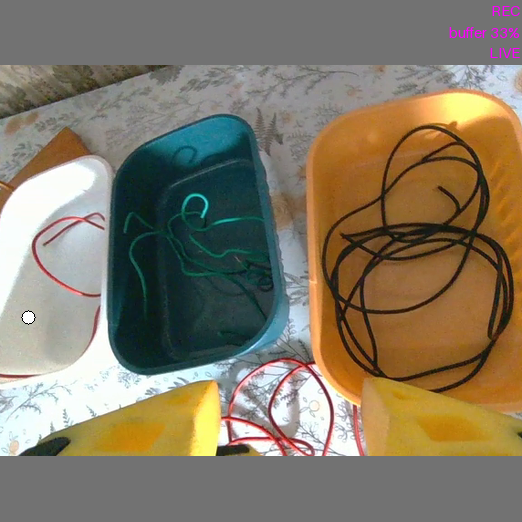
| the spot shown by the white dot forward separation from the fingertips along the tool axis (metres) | 0.27 |
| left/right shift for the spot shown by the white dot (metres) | left 0.29 |
